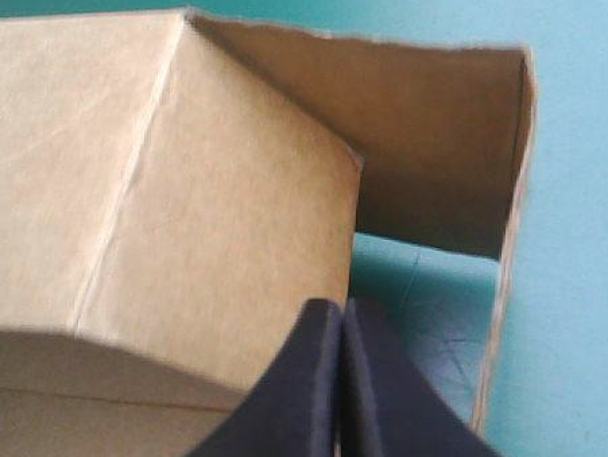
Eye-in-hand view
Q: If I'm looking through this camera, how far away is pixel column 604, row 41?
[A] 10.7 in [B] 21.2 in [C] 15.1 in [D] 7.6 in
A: [C] 15.1 in
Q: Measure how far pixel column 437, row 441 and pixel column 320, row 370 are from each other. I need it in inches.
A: 0.8 in
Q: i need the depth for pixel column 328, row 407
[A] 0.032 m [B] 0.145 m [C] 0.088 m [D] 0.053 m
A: [C] 0.088 m
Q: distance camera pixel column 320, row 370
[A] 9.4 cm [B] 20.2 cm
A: [A] 9.4 cm
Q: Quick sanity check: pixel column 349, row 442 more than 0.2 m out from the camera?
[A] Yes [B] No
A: [B] No
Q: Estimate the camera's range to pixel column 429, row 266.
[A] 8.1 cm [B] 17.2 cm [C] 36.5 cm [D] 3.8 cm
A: [C] 36.5 cm
